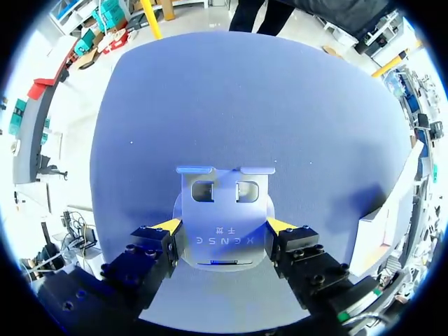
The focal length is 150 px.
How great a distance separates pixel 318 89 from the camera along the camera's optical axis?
0.723ft

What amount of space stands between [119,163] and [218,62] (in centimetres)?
23.5

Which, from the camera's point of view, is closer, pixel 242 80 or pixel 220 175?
pixel 220 175

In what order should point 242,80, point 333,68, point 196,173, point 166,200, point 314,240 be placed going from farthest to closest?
point 333,68, point 242,80, point 166,200, point 196,173, point 314,240

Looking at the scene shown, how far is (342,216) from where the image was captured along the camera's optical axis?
198 mm

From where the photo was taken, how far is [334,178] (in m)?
0.20

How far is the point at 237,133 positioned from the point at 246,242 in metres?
0.14

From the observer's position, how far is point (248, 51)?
22.0 cm

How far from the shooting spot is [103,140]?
0.623ft

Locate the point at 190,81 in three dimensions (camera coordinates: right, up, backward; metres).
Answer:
(-0.055, 0.134, -0.207)

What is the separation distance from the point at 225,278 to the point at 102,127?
330 millimetres

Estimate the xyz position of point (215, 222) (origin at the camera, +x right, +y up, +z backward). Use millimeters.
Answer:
(-6, -40, -97)

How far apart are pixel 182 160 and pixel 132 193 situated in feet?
0.31

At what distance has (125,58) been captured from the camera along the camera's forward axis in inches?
8.15

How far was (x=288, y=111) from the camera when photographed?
0.691 feet

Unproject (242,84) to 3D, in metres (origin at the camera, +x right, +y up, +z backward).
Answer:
(0.028, 0.127, -0.211)

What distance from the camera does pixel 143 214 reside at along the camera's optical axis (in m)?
0.18

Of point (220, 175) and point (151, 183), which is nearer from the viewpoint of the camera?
point (220, 175)

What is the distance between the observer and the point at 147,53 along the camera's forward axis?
0.21m

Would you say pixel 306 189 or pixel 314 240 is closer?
pixel 314 240

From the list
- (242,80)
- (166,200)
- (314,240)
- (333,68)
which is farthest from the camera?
(333,68)

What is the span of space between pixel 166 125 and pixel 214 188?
0.481 feet

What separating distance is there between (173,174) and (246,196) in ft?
0.41
